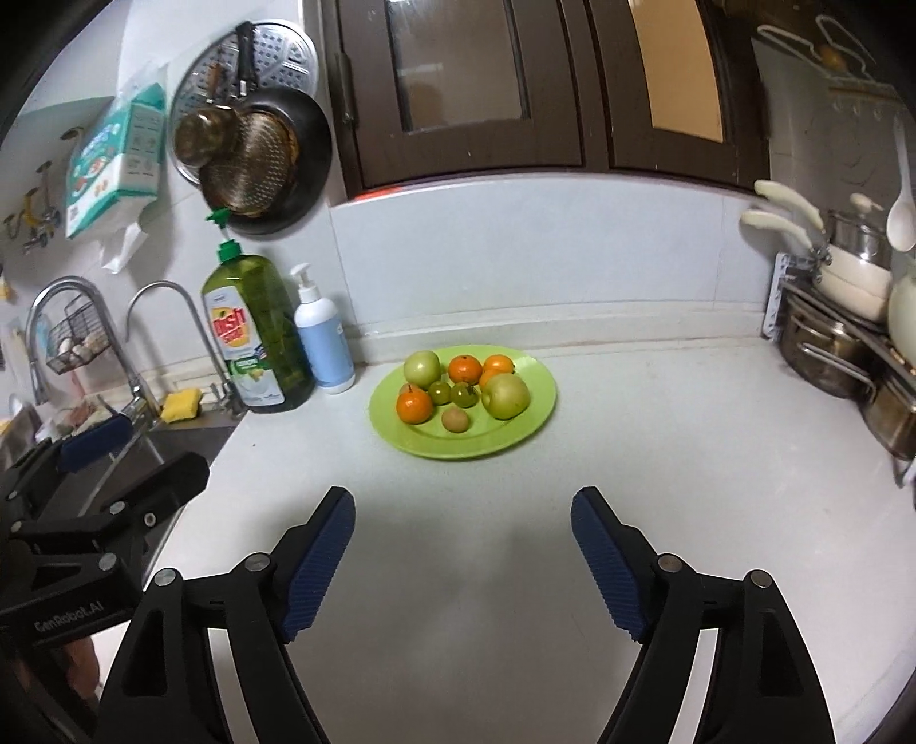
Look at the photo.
[request] How wide is the large green apple at (507,396), for grasping purposes, in centimetres? Tell me briefly.
[reply] The width of the large green apple at (507,396) is 4.9 centimetres.
[request] What's the camera's distance to the green plate at (488,435), in centimetres? Tell me briefly.
[reply] The camera is separated from the green plate at (488,435) by 36.1 centimetres.
[request] Estimate the distance that separates the large green apple at (507,396) and the green plate at (488,435). Answer in centimetres. Tell me briefly.
[reply] From the large green apple at (507,396) to the green plate at (488,435) it is 4.5 centimetres.
